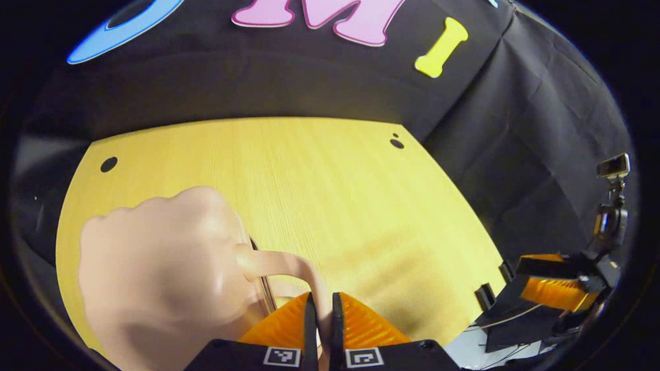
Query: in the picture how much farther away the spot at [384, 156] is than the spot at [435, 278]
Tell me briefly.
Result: Close to 21.2 centimetres.
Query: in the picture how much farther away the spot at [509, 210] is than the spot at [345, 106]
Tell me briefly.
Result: Close to 15.5 centimetres.
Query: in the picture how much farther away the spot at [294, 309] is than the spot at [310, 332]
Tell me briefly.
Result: Close to 2.7 centimetres.
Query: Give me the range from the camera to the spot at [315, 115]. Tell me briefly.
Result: Its depth is about 54.9 centimetres.
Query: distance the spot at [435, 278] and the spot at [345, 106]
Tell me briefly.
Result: 53.0 centimetres
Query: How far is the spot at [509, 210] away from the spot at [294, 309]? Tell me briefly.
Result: It comes to 105.2 centimetres.
